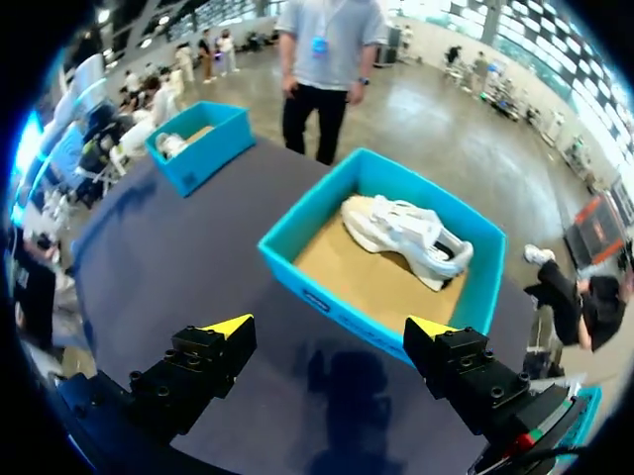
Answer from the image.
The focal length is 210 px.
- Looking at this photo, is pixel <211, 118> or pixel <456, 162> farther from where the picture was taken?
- Pixel <456, 162>
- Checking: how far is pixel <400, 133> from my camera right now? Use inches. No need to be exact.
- 83 inches
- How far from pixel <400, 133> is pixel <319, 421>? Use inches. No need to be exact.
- 102 inches
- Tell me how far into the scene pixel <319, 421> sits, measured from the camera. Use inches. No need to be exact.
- 11 inches
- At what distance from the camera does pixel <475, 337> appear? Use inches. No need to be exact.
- 3 inches
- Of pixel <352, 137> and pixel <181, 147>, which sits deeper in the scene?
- Pixel <352, 137>
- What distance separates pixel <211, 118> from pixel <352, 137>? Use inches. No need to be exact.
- 64 inches
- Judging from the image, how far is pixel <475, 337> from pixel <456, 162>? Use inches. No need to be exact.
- 99 inches
